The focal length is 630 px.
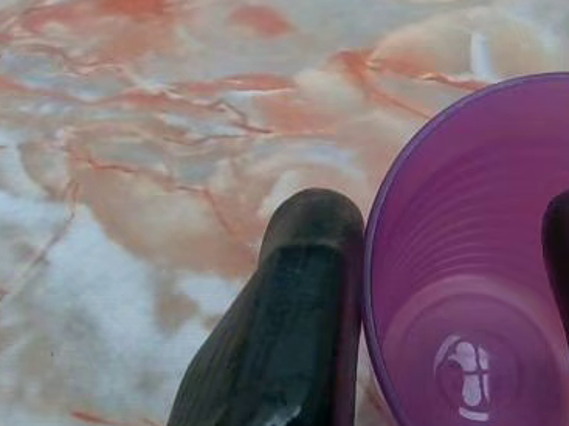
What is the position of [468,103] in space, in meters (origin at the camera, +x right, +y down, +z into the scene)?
(0.033, -0.020, 0.110)

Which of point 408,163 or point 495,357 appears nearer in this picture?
point 408,163

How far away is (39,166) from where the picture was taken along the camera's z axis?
0.223 m

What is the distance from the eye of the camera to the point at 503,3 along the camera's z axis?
0.906ft

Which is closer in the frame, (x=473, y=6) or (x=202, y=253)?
(x=202, y=253)

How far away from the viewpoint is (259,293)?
7.2cm

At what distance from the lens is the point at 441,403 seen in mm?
157

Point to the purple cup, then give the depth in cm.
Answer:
(509, 298), 15.5 cm

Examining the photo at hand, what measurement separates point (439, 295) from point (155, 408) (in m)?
0.080

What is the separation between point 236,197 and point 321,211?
0.404 ft

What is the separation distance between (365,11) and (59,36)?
0.127 m

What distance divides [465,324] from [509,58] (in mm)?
140

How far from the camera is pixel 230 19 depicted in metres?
0.272

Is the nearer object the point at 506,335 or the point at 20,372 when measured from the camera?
the point at 506,335

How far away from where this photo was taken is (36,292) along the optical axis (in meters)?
0.193

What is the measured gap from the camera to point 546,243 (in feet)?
0.319

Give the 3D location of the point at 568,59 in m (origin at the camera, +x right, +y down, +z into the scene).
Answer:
(0.118, -0.064, 0.251)

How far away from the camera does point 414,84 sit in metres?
0.244
